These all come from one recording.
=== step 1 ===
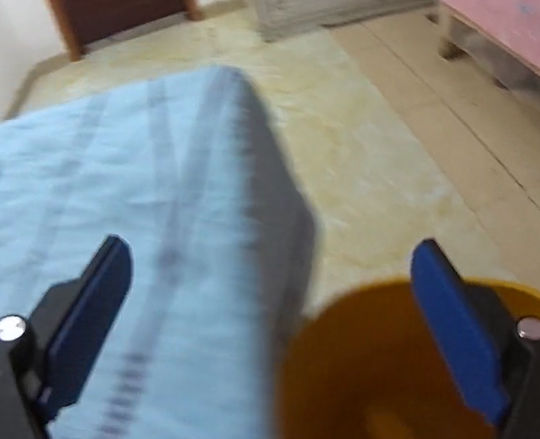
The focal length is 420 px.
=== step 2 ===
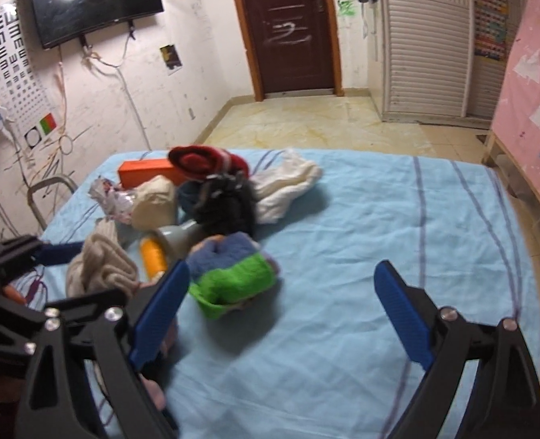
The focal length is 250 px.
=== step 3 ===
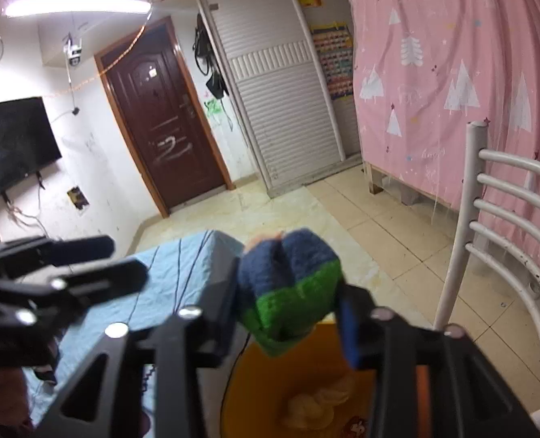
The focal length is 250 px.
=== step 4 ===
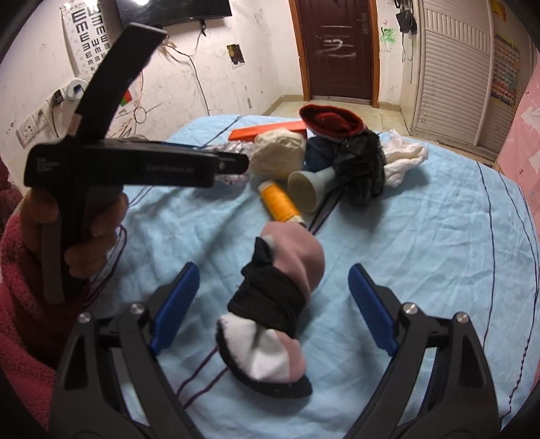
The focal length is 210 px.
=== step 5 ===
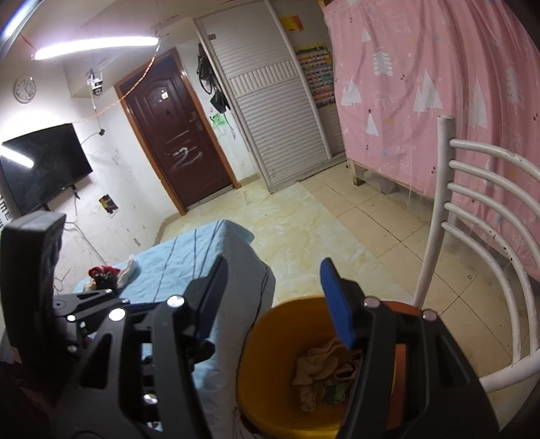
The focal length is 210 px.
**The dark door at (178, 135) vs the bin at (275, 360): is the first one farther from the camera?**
yes

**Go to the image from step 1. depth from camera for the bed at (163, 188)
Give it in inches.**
~8.5 in

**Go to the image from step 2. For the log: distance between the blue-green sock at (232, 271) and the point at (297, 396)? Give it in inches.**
~3.3 in

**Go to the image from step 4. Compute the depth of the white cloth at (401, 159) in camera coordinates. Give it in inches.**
~6.6 in

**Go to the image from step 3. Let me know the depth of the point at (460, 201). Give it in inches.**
~34.1 in

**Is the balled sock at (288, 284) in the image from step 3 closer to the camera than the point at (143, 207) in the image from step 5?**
yes

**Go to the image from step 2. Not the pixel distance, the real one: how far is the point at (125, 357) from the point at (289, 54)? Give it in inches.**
~99.9 in

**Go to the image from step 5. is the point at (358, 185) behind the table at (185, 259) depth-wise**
yes

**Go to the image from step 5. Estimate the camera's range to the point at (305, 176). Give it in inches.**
~85.1 in

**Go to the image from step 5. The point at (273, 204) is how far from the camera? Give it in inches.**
~76.9 in

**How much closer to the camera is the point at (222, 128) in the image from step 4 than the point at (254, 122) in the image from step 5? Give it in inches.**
59.2 in

